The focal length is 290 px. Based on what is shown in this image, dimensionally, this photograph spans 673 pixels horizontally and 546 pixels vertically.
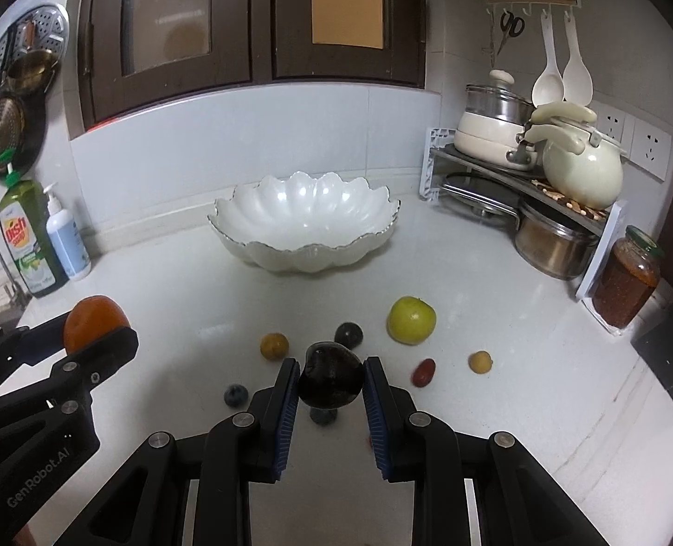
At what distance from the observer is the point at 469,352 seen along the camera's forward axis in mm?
274

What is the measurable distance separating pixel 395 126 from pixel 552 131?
1.110 ft

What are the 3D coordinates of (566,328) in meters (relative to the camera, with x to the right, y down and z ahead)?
(0.317, 0.071, 0.295)

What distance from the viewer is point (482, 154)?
0.435 meters

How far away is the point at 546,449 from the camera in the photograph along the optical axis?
0.563 ft

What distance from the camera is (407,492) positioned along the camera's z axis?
163 millimetres

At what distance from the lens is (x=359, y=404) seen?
0.753ft

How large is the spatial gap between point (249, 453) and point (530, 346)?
0.333m

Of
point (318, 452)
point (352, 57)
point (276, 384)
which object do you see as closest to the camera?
point (276, 384)

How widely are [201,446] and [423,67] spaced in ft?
2.539

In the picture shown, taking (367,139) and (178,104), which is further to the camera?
(367,139)

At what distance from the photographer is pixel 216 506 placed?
0.042 m

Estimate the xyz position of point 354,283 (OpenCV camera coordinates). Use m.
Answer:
(0.023, 0.013, 0.369)

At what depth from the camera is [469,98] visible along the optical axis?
1.413 ft

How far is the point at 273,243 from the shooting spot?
43.7 cm

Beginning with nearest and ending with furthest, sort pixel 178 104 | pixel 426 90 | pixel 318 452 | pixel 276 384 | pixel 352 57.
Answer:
pixel 276 384 < pixel 318 452 < pixel 178 104 < pixel 352 57 < pixel 426 90

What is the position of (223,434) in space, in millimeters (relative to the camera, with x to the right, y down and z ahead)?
(-33, 46, 68)

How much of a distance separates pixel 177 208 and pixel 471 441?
57.0 centimetres

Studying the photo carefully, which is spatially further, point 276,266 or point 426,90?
point 426,90

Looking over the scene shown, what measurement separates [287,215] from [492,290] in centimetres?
36.7

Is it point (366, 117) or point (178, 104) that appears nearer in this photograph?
point (178, 104)

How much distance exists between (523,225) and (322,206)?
14.52 inches

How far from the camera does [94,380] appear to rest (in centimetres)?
8.2
